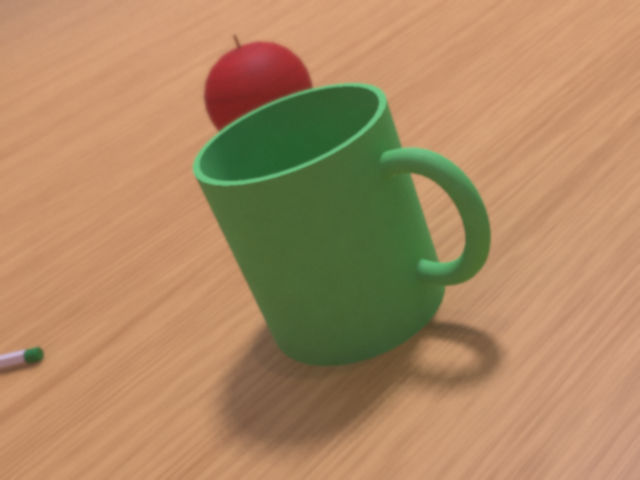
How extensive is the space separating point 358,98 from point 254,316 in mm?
121

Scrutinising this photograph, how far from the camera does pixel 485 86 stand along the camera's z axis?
20.52 inches

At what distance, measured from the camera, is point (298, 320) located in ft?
1.037

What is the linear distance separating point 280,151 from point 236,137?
0.024 m

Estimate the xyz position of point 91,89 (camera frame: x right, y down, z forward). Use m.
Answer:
(-0.282, -0.186, 0.933)

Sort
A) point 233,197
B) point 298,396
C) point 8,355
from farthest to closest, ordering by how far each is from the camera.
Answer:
point 8,355
point 298,396
point 233,197

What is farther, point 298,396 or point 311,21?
point 311,21

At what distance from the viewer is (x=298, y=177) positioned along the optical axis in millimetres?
278

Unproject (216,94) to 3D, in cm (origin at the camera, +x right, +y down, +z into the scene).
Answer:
(-7.2, -10.1, 52.7)

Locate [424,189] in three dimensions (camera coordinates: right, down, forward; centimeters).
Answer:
(5.9, -2.9, 42.9)

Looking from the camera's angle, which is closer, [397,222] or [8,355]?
[397,222]

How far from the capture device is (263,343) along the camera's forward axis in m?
0.357

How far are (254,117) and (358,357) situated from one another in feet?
0.390

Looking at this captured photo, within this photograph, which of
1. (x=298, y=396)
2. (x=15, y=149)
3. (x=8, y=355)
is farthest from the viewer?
(x=15, y=149)

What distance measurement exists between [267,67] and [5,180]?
0.347 m

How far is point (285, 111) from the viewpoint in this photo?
35.1cm

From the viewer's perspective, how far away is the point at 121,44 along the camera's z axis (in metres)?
1.114

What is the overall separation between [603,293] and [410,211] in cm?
8.4

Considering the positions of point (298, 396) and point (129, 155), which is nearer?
point (298, 396)

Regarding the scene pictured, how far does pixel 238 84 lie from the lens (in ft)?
1.695

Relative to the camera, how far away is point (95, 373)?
0.386 metres

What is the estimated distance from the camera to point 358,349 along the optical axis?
1.044 feet
